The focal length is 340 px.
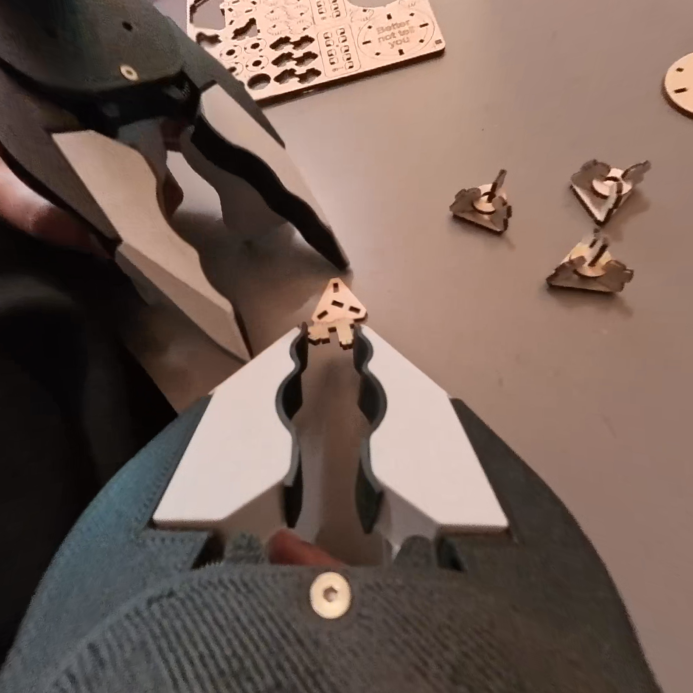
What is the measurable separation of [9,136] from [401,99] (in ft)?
0.709

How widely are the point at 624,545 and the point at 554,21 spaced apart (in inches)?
12.24

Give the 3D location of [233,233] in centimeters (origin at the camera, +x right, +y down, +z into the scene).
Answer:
(-7.2, -7.2, 21.6)

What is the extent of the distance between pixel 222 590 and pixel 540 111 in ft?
0.913

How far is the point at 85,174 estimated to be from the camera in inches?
4.59

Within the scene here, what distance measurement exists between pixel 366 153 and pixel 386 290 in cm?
9.9

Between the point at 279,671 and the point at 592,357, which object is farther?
the point at 592,357

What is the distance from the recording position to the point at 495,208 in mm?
184

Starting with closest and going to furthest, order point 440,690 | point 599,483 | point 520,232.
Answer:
point 440,690 < point 599,483 < point 520,232

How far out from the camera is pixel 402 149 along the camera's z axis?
0.221m

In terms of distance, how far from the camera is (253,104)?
0.171 m

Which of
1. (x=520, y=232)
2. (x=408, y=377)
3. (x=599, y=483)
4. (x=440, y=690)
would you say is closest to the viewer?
(x=440, y=690)

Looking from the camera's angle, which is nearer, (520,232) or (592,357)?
(592,357)

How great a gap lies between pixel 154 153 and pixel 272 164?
0.055 m

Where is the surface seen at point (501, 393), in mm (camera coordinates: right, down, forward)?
(72, 22, 163)

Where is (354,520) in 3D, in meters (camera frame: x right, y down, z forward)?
(0.003, 0.078, 0.152)

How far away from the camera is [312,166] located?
0.226m

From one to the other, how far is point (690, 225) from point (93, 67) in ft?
0.888

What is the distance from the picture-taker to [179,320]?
0.199 meters

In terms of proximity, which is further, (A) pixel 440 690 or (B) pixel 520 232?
(B) pixel 520 232

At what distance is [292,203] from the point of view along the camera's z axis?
0.174 m

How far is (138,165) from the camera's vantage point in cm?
12.9

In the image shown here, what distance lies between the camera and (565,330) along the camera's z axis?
0.169 metres
